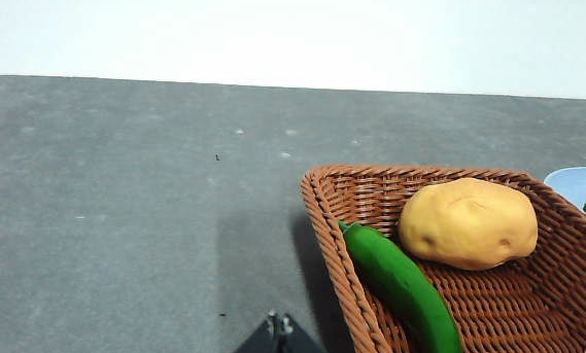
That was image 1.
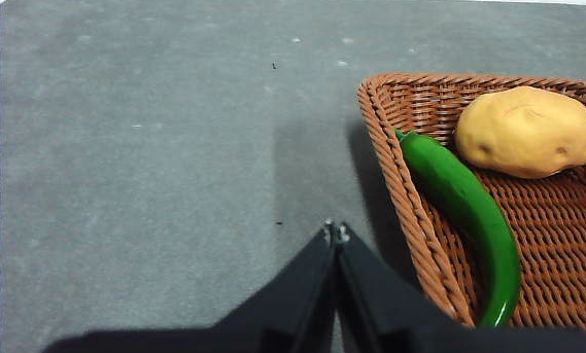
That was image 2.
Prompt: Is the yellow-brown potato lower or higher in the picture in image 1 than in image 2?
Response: lower

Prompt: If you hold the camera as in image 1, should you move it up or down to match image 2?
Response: down

